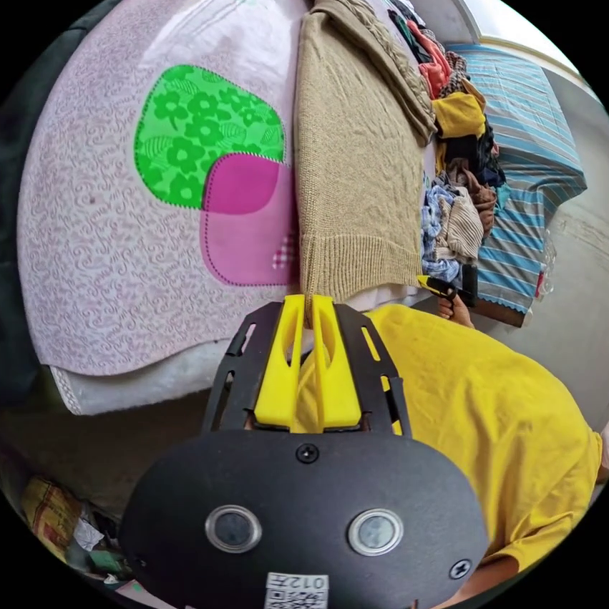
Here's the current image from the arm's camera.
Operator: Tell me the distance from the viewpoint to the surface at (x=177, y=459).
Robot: ~4.1 centimeters
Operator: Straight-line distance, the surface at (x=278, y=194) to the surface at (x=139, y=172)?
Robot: ~12.2 centimeters
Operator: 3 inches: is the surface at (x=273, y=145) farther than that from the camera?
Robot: yes
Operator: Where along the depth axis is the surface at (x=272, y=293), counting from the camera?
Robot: ~20.2 centimeters
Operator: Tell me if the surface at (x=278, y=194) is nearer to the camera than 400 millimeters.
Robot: yes
